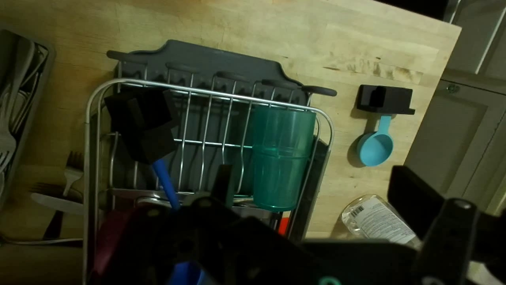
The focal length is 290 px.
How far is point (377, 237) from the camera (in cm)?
54.0
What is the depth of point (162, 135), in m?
0.351
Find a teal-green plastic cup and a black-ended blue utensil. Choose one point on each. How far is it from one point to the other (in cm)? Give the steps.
Teal-green plastic cup: at (283, 158), depth: about 38.2 cm
Black-ended blue utensil: at (166, 183), depth: about 39.3 cm
Offset in the image plane: about 16.1 cm
Depth offset = 39.3 - 38.2 = 1.1 cm
Distance = sqrt(offset in the image plane^2 + depth offset^2) = sqrt(16.1^2 + 1.1^2) = 16.1 cm
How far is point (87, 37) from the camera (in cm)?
39.8
